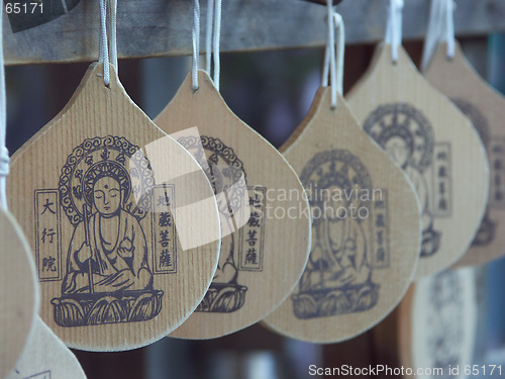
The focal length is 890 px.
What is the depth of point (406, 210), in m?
0.432
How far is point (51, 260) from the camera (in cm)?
34.8
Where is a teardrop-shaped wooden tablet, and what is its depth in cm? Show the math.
Position in the image: (113, 221)
Edge pixels: (89, 68), (141, 345)
Size in the image = √((141 − 89)² + (345 − 68)²) = 282 px
True size ≈ 11.2 cm
Depth = focal length × true size / size in the image = 890 × 11.2 / 282 = 35.3 cm
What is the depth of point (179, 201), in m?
0.358
